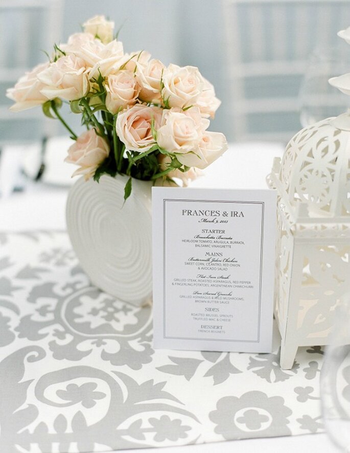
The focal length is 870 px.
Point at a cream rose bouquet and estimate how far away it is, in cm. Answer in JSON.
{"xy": [126, 109], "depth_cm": 97.9}
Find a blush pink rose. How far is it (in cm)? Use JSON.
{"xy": [65, 78], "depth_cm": 97.5}
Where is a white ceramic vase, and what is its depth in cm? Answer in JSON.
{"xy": [113, 235], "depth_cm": 110.2}
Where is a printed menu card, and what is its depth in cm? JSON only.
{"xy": [213, 268], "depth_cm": 99.2}
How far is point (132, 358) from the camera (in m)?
1.01
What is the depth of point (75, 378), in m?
0.98
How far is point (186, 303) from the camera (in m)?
1.01
